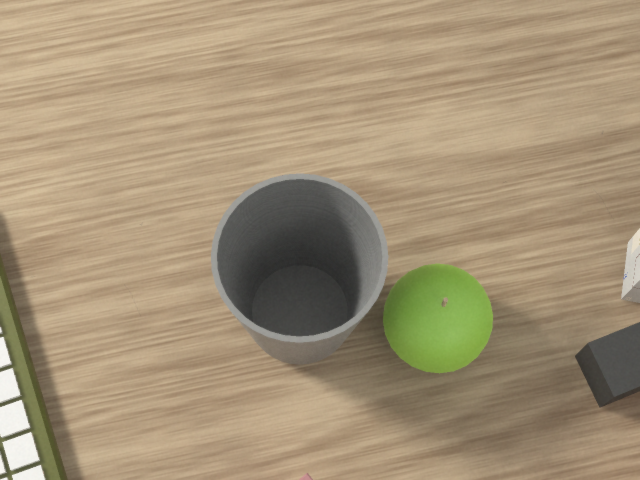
- Between the surface at [393, 217] and the cup at [299, 264], how far is it, in cm? Digits only.
= 6.5
- In the actual world, the surface at [250, 168] is how far from the surface at [474, 475], in cm? Digits only.
= 22.4
- please estimate depth for the cup at [299, 264]
(in cm) Digits only.
= 68.6
- What distance is there between the surface at [531, 88] and the surface at [377, 233], in cm? Digits only.
= 20.1
- Depth of the surface at [531, 88] from the viewer, in cm? Digits only.
= 73.1
- What depth would a depth sensor at the camera report for the surface at [258, 318], in cm? Digits only.
= 67.7
